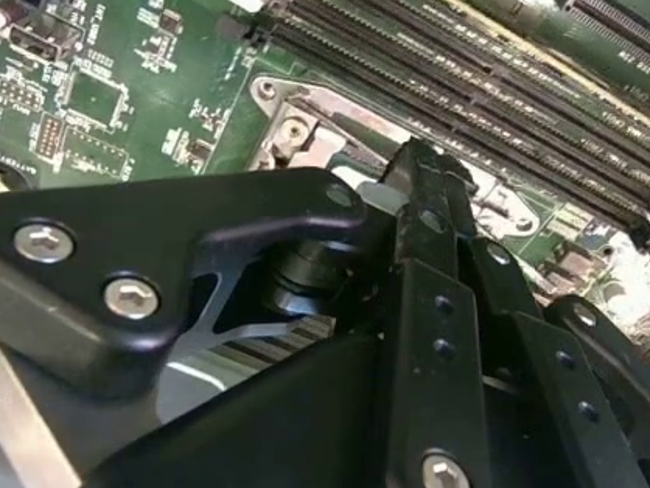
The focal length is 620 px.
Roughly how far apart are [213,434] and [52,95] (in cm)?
16.2

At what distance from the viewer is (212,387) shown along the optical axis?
0.824 feet

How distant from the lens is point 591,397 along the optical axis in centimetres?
8.3

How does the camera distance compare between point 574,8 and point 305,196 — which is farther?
point 574,8

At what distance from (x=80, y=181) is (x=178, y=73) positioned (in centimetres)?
5.6

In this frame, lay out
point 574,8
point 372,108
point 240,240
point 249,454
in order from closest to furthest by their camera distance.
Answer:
point 249,454, point 240,240, point 574,8, point 372,108

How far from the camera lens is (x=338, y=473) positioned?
0.220ft

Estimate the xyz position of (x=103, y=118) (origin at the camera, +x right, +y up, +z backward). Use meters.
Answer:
(-0.069, 0.039, -0.198)

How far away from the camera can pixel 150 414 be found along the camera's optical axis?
7.3cm

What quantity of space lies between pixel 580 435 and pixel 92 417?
57mm

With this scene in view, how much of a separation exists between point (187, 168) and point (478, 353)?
14.3 cm

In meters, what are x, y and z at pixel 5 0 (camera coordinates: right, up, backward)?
(-0.087, 0.066, -0.172)

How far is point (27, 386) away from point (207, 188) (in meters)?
0.038

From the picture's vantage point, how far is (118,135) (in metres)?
0.201

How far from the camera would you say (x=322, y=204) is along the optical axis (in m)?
0.105

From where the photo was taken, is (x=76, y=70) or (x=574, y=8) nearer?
(x=574, y=8)

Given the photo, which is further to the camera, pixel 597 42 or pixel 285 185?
pixel 597 42

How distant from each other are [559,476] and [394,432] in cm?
2.3

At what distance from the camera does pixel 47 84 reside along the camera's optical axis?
19.3cm

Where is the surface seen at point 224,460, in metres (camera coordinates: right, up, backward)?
(-0.010, -0.021, -0.063)

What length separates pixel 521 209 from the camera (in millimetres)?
197

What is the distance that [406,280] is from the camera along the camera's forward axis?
92 mm

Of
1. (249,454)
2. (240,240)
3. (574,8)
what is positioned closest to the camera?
(249,454)
